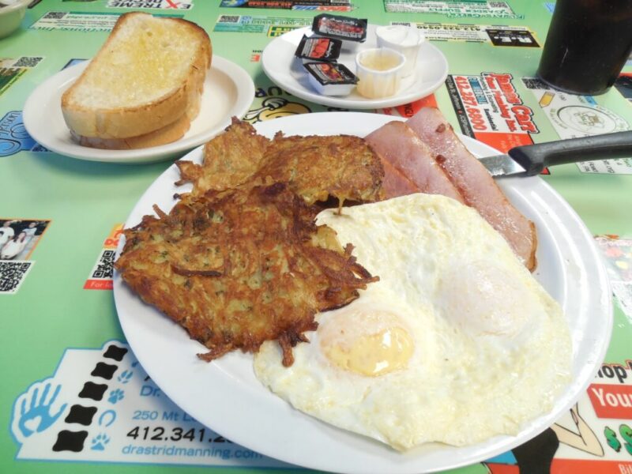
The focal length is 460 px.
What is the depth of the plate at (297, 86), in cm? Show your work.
Opposite edges: (261, 66), (448, 66)
Real span ≈ 17.4 cm
Apparent span = 448 - 261 = 187 px
Depth = focal length × real span / apparent span = 460 × 17.4 / 187 = 42.8 cm
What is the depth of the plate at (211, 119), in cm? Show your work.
Opposite edges: (21, 113), (251, 104)
Real span ≈ 18.5 cm
Apparent span = √((251 - 21)² + (113 - 104)²) = 230 px
Depth = focal length × real span / apparent span = 460 × 18.5 / 230 = 37.0 cm
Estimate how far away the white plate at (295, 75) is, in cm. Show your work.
Opposite edges: (261, 66), (448, 66)
Real span ≈ 17.4 cm
Apparent span = 448 - 261 = 187 px
Depth = focal length × real span / apparent span = 460 × 17.4 / 187 = 42.8 cm
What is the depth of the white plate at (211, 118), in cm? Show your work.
Opposite edges: (21, 114), (252, 104)
Real span ≈ 18.5 cm
Apparent span = √((252 - 21)² + (114 - 104)²) = 231 px
Depth = focal length × real span / apparent span = 460 × 18.5 / 231 = 36.8 cm
